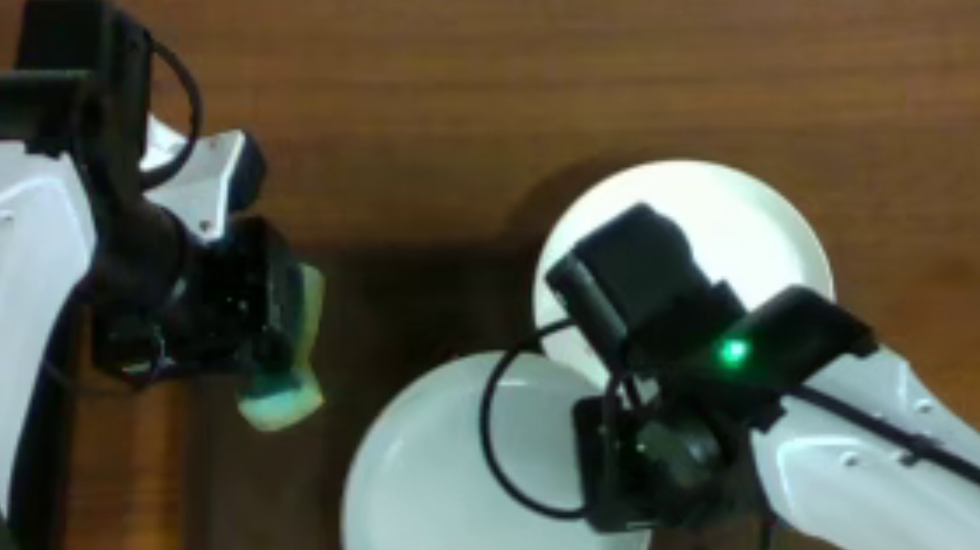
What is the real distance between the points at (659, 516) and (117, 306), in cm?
27.7
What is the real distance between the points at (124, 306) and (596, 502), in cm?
24.2
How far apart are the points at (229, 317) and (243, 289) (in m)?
0.015
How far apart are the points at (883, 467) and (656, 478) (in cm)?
21.0
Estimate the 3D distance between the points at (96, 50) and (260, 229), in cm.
12.1
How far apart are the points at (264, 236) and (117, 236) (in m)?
0.093
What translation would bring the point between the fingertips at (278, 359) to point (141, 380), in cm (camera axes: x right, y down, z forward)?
-5.6, 1.4, -7.2
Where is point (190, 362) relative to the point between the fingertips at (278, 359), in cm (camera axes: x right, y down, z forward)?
-2.7, 0.6, -8.9
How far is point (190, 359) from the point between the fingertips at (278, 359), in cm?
9.4
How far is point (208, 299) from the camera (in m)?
0.778
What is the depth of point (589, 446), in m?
0.783
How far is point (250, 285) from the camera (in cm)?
78.3
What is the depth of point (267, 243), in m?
0.791
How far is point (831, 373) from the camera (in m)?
0.594
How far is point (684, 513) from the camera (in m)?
0.784
